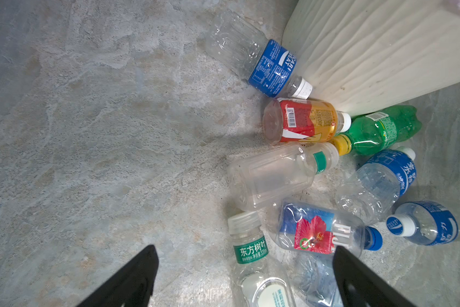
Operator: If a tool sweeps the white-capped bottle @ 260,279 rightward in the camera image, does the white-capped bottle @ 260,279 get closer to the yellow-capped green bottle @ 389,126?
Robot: yes
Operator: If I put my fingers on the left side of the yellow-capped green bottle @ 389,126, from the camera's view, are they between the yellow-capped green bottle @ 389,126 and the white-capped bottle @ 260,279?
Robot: yes
